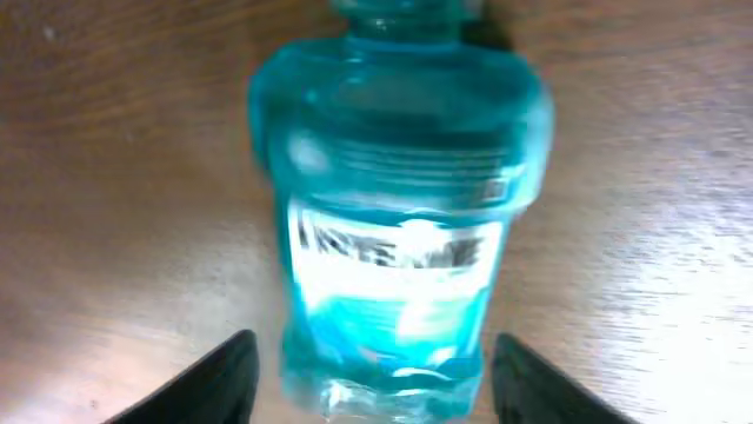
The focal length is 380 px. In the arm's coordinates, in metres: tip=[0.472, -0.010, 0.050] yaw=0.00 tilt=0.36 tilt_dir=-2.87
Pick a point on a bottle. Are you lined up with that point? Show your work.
Bottle: pixel (394, 237)
Going straight down, the gripper lands at: (388, 315)
Error right in the picture ≈ 0.000 m
Error up in the picture ≈ 0.025 m
Picture right, in the arm's axes = (cos(yaw), sin(yaw)) = (cos(0.00), sin(0.00)) = (1.000, 0.000)
Picture up, in the arm's axes = (-sin(yaw), cos(yaw)) = (0.000, 1.000)
Move = error right · picture right + error up · picture up = 0.000 · (1.000, 0.000) + 0.025 · (0.000, 1.000) = (0.000, 0.025) m
Goal = tip + move = (0.472, -0.010) + (0.000, 0.025) = (0.472, 0.015) m
Distance to move = √(0.000² + 0.025²) = 0.025 m
Lined up (within 0.02 m)? 0.025 ≥ 0.02, so no
